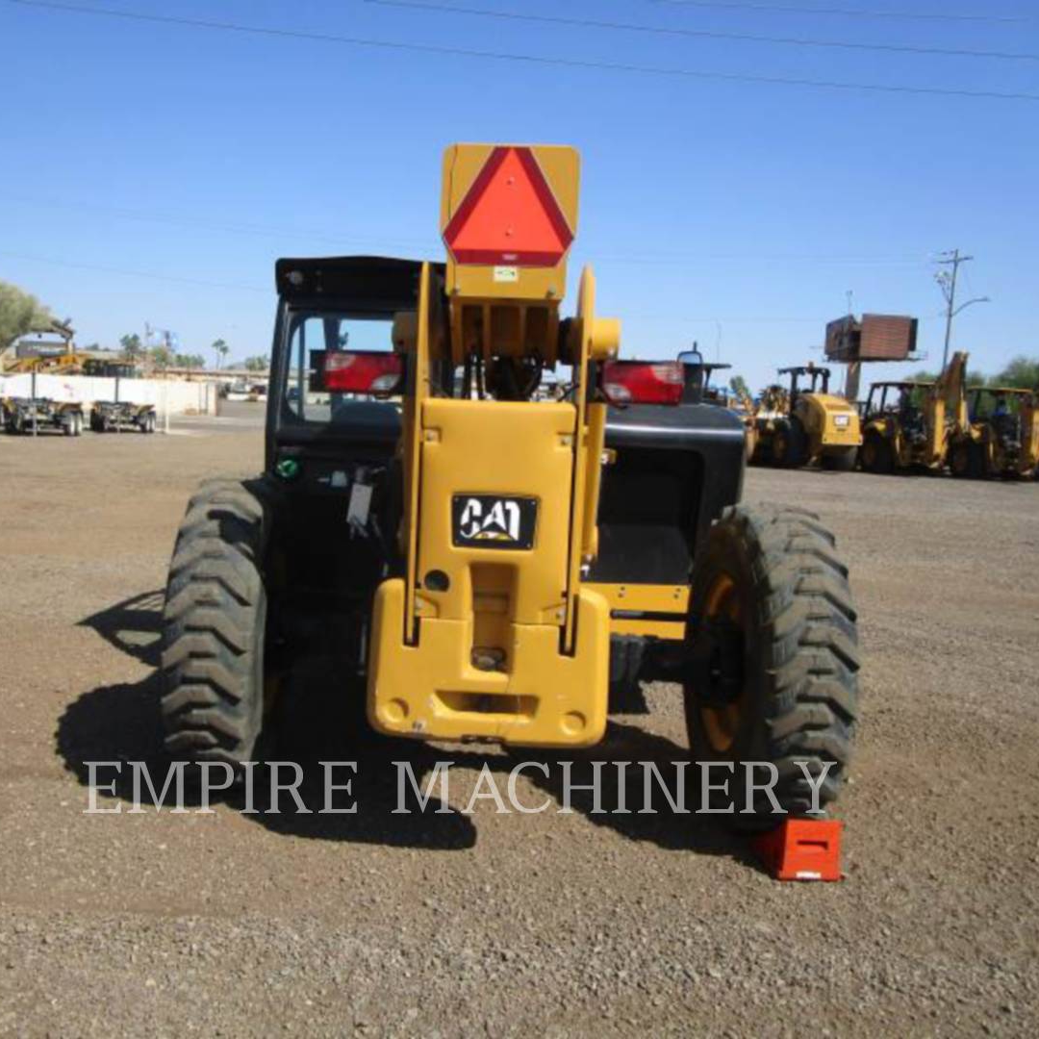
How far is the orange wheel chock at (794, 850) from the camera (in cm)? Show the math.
Endpoints: (757, 848), (841, 848)
Actual size ≈ 31.3 cm
Size in the image = 841 − 757 = 84 px
Focal length ≈ 1040 px
Depth = focal length × actual size ÷ size in the image = 1040 × 31.3 ÷ 84 = 387.5 cm
